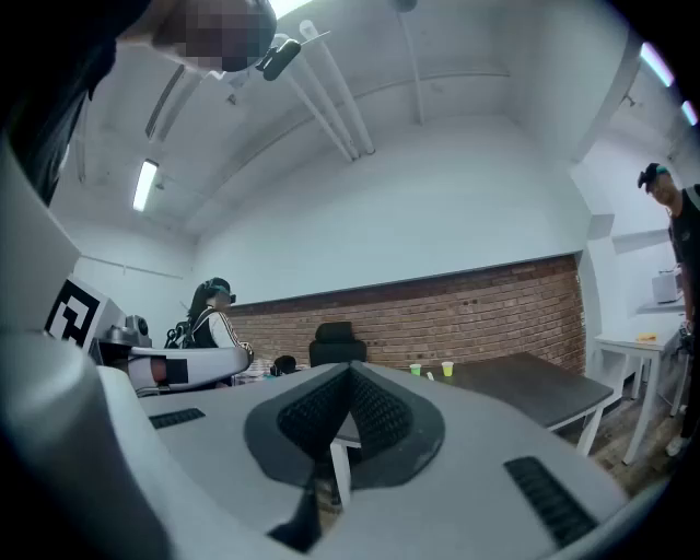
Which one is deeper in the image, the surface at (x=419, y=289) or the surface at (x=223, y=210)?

The more distant is the surface at (x=223, y=210).

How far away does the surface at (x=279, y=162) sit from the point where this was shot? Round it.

The surface at (x=279, y=162) sits about 6 feet away.

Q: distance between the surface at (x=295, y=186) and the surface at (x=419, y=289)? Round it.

Somewhere around 6 feet.

